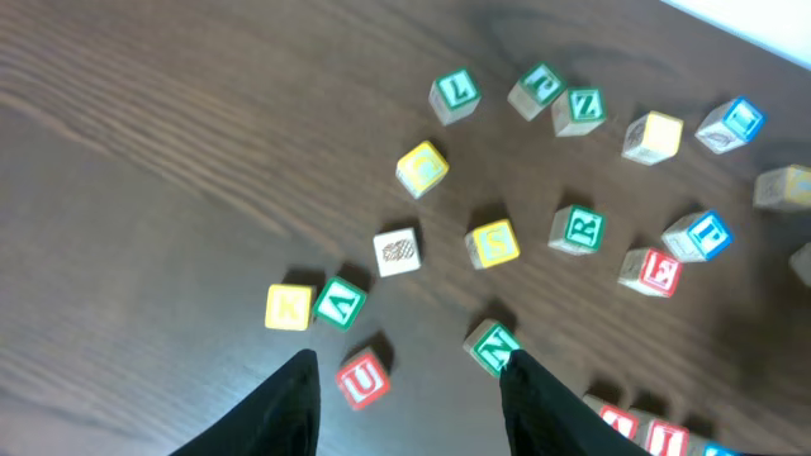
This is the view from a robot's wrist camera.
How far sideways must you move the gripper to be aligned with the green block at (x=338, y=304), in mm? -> The side-to-side move that centers the gripper on the green block at (x=338, y=304) is 50 millimeters left.
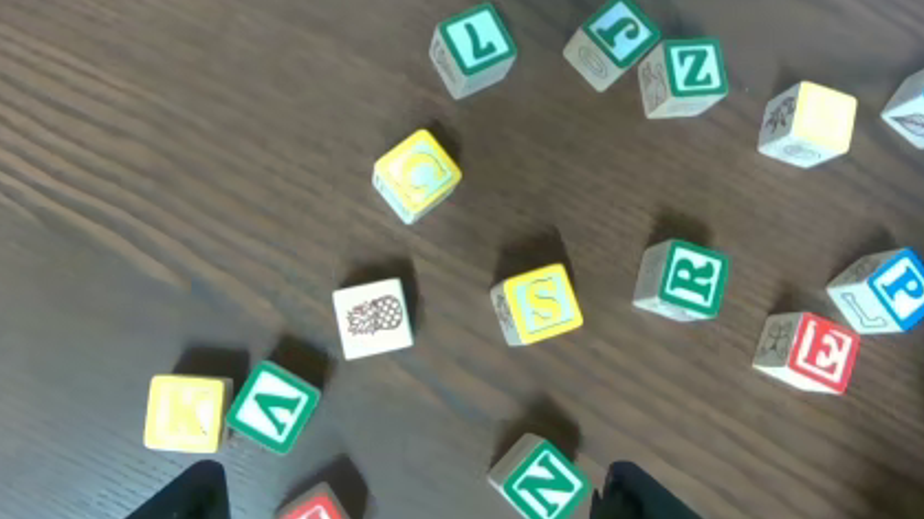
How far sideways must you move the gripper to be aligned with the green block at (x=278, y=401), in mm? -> The side-to-side move that centers the gripper on the green block at (x=278, y=401) is 54 millimeters left.
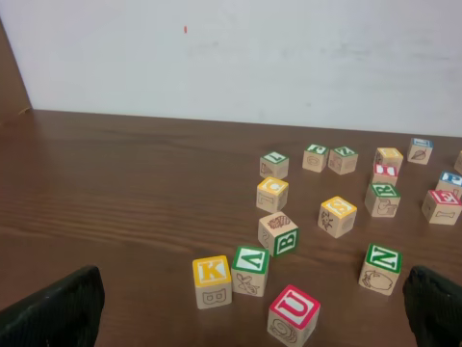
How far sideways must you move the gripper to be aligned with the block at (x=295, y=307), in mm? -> The side-to-side move that centers the gripper on the block at (x=295, y=307) is 34 millimeters right.
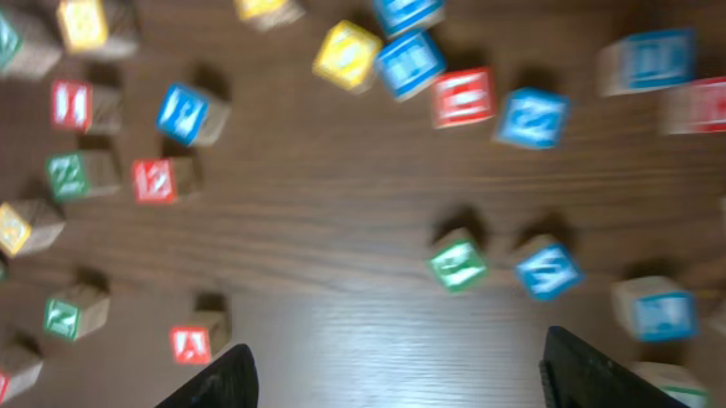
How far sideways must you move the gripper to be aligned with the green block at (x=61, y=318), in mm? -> The side-to-side move that centers the gripper on the green block at (x=61, y=318) is 260 millimeters left.
